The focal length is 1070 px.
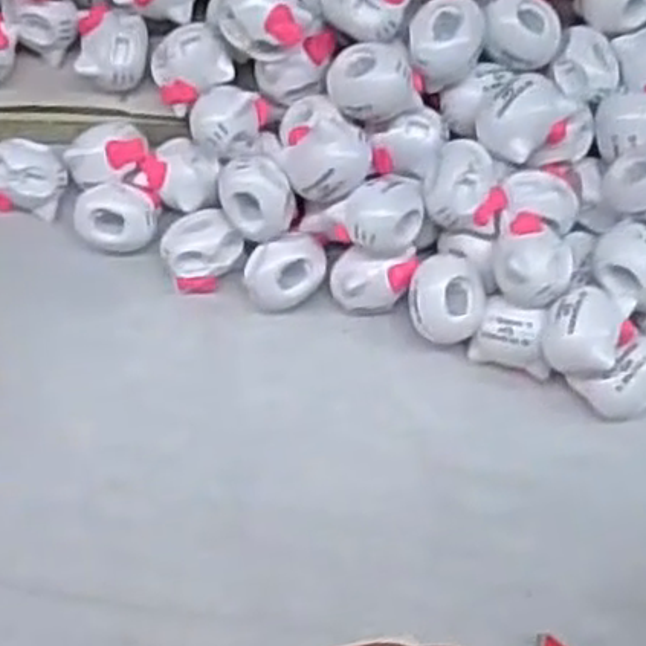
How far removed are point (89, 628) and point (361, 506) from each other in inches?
3.29

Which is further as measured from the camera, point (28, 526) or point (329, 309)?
point (329, 309)

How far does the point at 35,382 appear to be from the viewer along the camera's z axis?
311 millimetres

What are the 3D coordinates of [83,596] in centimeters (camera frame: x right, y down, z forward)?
(-6.7, 7.6, 29.4)

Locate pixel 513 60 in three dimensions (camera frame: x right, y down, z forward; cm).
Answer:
(5.7, -7.9, 32.8)

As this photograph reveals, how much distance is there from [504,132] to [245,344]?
98 millimetres

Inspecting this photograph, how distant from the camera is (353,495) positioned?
0.310m

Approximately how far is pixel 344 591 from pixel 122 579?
62mm

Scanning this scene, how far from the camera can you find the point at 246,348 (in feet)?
1.067

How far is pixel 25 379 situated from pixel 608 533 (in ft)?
0.568

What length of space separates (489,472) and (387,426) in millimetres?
32

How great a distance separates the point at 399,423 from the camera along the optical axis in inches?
12.57

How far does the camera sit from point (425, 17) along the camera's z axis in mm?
316

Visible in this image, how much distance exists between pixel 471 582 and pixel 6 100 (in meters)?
0.209

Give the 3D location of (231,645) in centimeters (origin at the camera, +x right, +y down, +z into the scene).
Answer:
(-2.5, 8.8, 29.2)

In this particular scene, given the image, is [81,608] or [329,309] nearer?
[81,608]

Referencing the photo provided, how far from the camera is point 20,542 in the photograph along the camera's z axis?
0.978ft

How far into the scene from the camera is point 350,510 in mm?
308

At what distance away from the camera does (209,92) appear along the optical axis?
1.060ft

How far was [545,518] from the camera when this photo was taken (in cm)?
30.8
